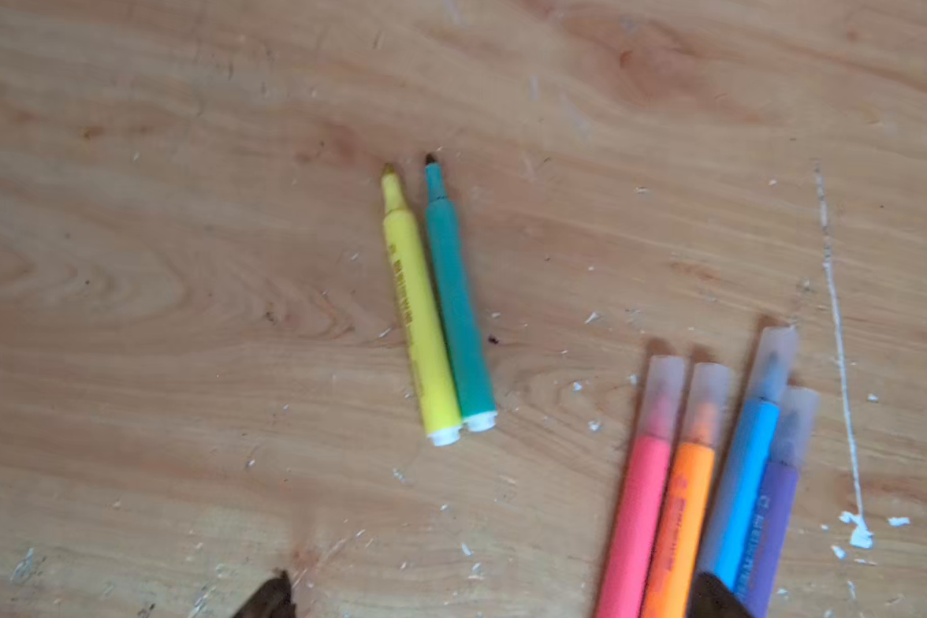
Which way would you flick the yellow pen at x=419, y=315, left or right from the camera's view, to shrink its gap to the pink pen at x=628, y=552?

right

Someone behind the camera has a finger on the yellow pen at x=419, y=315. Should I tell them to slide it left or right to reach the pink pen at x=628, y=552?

right

